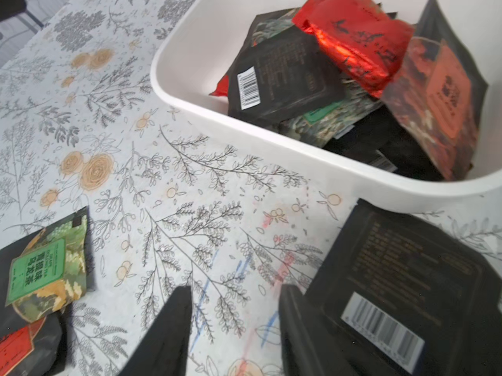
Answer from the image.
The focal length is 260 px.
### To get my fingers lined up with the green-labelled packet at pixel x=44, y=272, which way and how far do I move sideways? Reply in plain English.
The lateral move that lines the hand up with the green-labelled packet at pixel x=44, y=272 is 15.9 centimetres to the left.

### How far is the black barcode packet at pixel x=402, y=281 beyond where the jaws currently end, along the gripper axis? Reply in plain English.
The black barcode packet at pixel x=402, y=281 lies ahead of the gripper tips, along the gripper axis, by 3.9 centimetres.

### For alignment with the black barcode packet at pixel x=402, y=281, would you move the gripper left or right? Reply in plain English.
To grasp the black barcode packet at pixel x=402, y=281, the jaws have to slide right.

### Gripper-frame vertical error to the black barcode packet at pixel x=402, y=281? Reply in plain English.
The gripper's vertical error to the black barcode packet at pixel x=402, y=281, expressed in its own frame, is 3.9 centimetres down.

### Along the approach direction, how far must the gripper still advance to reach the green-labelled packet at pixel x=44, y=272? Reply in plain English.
To be level with the green-labelled packet at pixel x=44, y=272, the gripper must still advance 8.7 centimetres.

